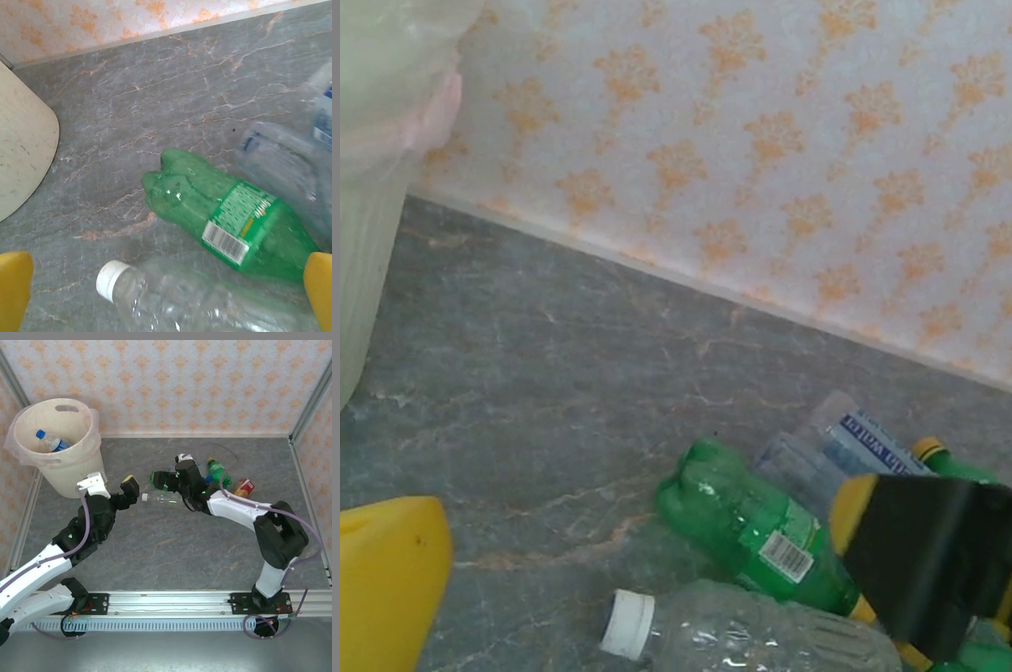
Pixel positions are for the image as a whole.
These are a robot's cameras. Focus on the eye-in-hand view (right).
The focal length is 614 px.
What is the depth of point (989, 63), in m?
0.539
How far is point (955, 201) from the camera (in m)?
0.626
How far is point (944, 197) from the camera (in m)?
0.623
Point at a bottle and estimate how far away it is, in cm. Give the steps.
Pixel: (758, 633)
Endpoints: (608, 625), (866, 625)
Size in pixels = 866 - 608 = 258 px
Actual size ≈ 14.6 cm
Depth = focal length * actual size / size in pixels = 614 * 14.6 / 258 = 34.7 cm
